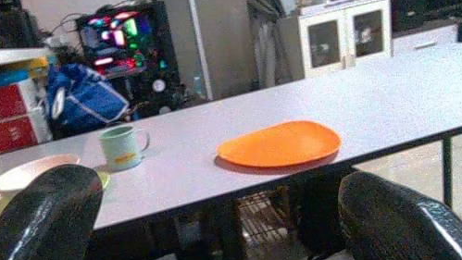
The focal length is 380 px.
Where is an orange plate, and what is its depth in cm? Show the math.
Pixel: (298, 142)
Edge pixels: (226, 159), (335, 132)
Span in the image = √((335 - 226)² + (159 - 132)²) = 112 px
True span ≈ 20.2 cm
Depth = focal length · true span / span in the image = 380 · 20.2 / 112 = 68.5 cm
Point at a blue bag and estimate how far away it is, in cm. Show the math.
Pixel: (84, 104)
Edge pixels: (48, 102), (117, 91)
Span in the image = √((117 - 48)² + (102 - 91)²) = 70 px
True span ≈ 23.1 cm
Depth = focal length · true span / span in the image = 380 · 23.1 / 70 = 125.4 cm
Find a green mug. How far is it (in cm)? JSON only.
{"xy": [123, 153], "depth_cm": 77.0}
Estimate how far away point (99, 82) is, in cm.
131.9
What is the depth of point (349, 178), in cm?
9.4
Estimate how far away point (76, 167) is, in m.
0.10
